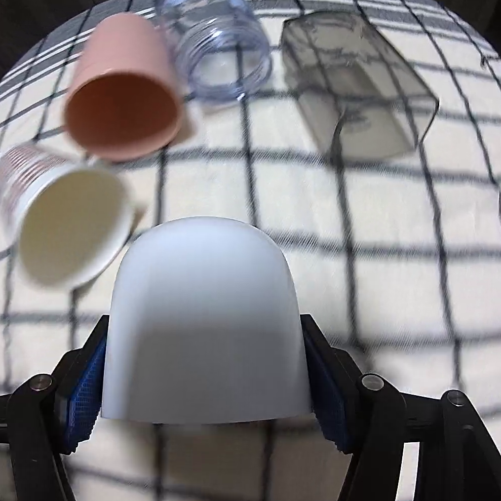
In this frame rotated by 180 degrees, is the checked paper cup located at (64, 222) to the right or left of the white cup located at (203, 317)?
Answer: right
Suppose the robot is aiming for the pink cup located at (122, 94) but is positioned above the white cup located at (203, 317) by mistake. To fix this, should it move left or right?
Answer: left
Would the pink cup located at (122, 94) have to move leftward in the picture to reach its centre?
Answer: no
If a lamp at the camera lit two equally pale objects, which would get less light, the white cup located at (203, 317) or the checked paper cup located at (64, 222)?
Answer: the checked paper cup
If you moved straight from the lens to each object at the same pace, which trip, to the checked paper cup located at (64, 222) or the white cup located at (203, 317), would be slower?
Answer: the checked paper cup
